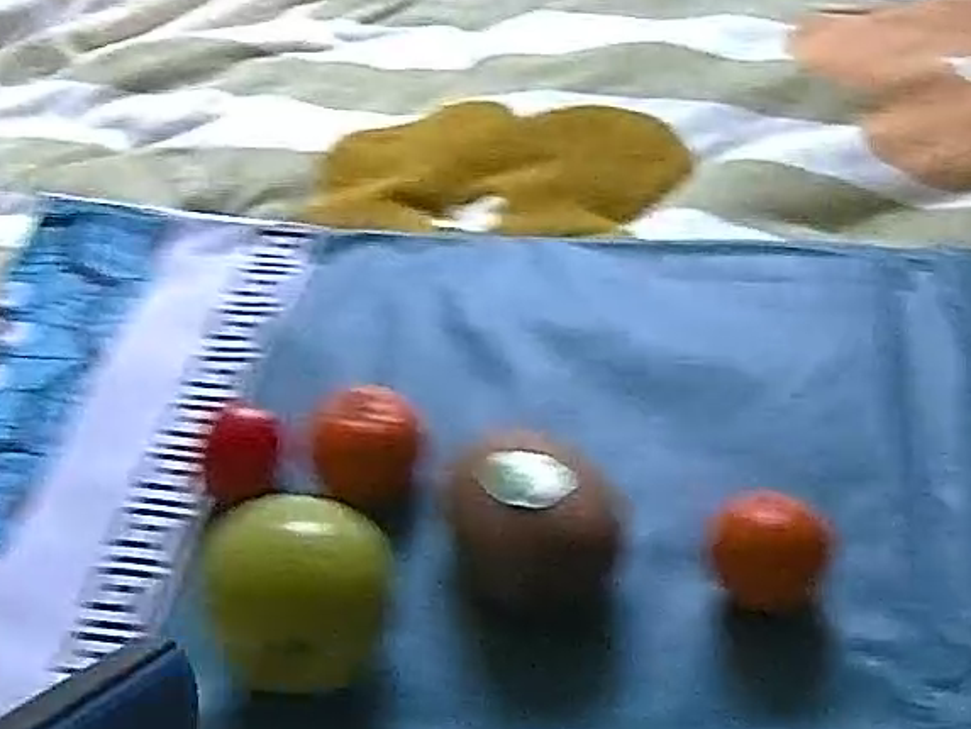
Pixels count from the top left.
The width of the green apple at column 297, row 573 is 5.0 centimetres.
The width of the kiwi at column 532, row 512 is 4.9 centimetres.
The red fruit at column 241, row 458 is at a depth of 39.1 centimetres.
